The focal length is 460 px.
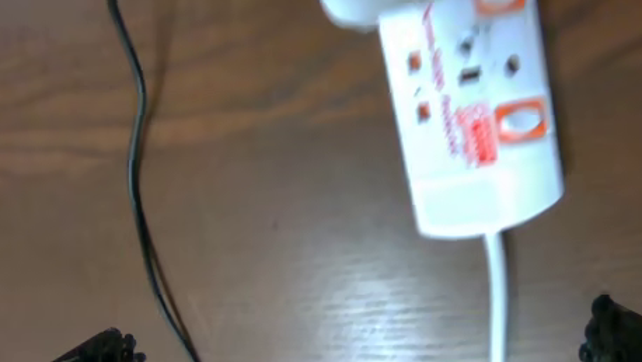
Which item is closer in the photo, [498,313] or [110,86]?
[498,313]

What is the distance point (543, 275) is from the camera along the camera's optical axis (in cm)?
22.1

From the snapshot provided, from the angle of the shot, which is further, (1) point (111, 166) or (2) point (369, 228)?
(1) point (111, 166)

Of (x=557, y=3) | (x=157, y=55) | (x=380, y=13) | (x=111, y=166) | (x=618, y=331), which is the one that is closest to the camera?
(x=618, y=331)

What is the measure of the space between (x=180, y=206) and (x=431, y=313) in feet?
0.549

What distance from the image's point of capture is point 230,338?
0.986 feet

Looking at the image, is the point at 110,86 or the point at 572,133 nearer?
the point at 572,133

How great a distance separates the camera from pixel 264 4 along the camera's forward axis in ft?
0.812

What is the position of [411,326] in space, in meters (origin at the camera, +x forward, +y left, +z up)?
(0.252, -0.051, -0.081)

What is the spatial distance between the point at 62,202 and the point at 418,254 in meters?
0.256

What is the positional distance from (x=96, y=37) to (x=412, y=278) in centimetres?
24.5

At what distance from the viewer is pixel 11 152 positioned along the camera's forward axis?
342 mm

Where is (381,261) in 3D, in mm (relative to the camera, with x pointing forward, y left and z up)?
(251, -34, -45)

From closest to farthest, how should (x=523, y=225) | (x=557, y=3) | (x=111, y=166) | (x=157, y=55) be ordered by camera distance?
(x=557, y=3)
(x=523, y=225)
(x=157, y=55)
(x=111, y=166)

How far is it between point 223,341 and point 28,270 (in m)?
0.177

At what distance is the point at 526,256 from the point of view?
0.222 m

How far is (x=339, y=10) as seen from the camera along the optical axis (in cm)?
17.9

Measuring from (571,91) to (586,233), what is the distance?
67 mm

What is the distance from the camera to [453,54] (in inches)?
7.56

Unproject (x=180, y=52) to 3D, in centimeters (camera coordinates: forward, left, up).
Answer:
(27.3, 8.3, 7.6)

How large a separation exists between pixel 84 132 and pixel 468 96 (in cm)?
25.2

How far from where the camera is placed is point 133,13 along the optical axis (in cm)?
27.9

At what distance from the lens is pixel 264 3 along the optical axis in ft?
0.812
